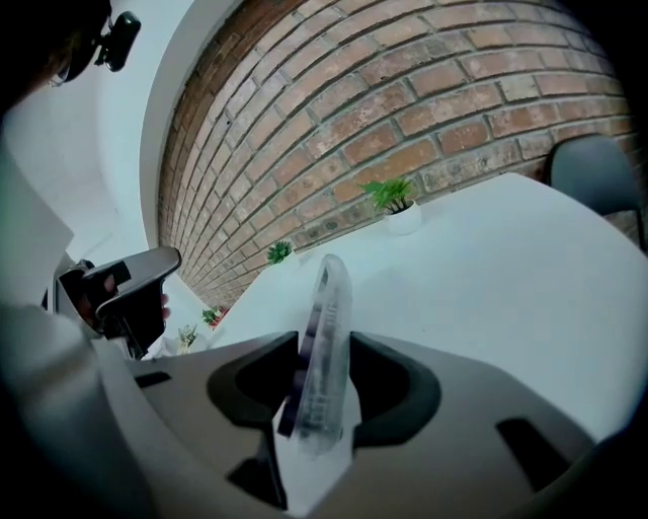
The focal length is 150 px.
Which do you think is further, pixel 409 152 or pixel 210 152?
pixel 210 152

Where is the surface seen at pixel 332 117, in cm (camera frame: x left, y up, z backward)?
(-1.7, 27.0, -23.5)

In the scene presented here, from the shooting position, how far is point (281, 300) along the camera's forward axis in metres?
0.295

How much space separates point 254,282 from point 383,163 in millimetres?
523

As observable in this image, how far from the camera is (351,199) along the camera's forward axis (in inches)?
12.84

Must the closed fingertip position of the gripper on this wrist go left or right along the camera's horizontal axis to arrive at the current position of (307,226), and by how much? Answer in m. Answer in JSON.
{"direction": "left", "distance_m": 0.038}

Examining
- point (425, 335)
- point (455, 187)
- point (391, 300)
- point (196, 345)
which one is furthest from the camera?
point (196, 345)

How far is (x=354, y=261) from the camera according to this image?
26.1cm

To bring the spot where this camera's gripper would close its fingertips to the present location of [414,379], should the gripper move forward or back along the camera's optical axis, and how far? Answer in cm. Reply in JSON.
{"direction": "back", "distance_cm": 6.2}

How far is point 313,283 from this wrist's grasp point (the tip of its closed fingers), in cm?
17.4

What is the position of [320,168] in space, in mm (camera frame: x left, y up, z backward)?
(8, 192, -306)

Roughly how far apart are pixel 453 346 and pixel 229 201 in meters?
0.607

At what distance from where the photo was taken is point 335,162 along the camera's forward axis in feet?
0.949

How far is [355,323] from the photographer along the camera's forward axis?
15.6cm

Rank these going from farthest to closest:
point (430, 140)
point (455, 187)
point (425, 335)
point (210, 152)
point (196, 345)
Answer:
1. point (210, 152)
2. point (196, 345)
3. point (455, 187)
4. point (430, 140)
5. point (425, 335)

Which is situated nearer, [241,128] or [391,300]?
[391,300]

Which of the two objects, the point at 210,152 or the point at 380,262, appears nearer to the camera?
the point at 380,262

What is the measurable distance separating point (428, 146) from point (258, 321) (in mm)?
466

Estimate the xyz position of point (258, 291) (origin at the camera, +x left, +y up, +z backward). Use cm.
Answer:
(18.9, -10.1, -41.8)

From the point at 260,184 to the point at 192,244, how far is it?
71.5cm

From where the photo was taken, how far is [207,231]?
1.975 ft

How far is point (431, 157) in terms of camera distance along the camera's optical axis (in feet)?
0.722

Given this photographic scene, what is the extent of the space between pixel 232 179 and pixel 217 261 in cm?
51.2

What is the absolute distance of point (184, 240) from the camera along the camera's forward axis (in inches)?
30.06

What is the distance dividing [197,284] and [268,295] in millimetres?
1322

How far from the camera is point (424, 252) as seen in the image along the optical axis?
0.580 ft

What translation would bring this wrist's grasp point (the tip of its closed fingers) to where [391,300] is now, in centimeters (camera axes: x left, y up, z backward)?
(-8.0, 0.6, -4.7)
